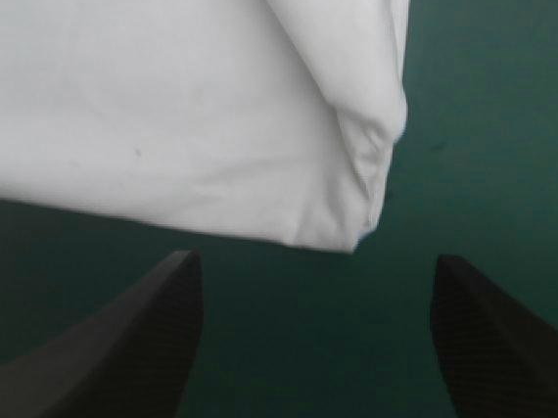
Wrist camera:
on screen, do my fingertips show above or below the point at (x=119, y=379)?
Above.
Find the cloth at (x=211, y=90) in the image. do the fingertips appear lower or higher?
Lower.
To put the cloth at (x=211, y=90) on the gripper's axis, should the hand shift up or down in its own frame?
Up.
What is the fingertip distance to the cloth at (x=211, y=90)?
0.120 m.
